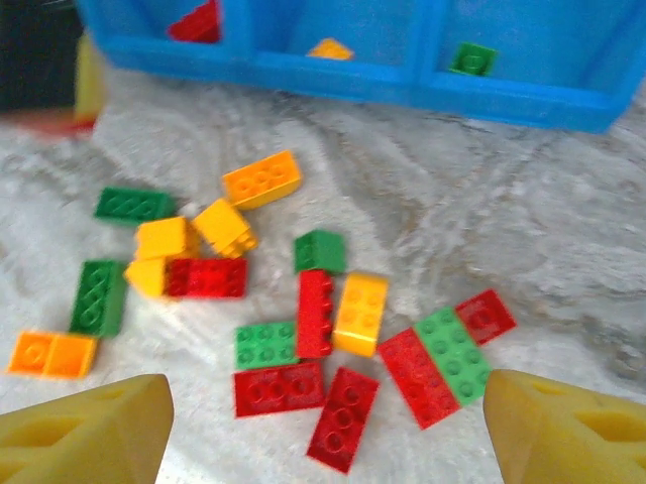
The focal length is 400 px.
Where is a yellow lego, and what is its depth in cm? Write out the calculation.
Pixel: (355, 335)
Endpoints: (351, 352), (368, 275)
Apparent size = sqrt((368 - 351)^2 + (352 - 275)^2) = 79 px
True size: about 6.0 cm
Depth = focal length * true size / apparent size = 400 * 6.0 / 79 = 30.4 cm
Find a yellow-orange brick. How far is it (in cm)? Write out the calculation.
Pixel: (220, 224)
Endpoints: (207, 209), (244, 251)
Apparent size = sqrt((244 - 207)^2 + (251 - 209)^2) = 56 px
True size: about 4.6 cm
Depth = focal length * true size / apparent size = 400 * 4.6 / 56 = 32.9 cm
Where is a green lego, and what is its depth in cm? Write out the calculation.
Pixel: (97, 313)
Endpoints: (94, 335), (105, 259)
Apparent size = sqrt((105 - 94)^2 + (335 - 259)^2) = 77 px
True size: about 6.4 cm
Depth = focal length * true size / apparent size = 400 * 6.4 / 77 = 33.2 cm
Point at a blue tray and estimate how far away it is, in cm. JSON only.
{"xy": [570, 61], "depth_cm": 35.8}
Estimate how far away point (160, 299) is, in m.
0.34
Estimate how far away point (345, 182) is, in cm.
35.3
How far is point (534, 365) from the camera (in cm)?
28.6
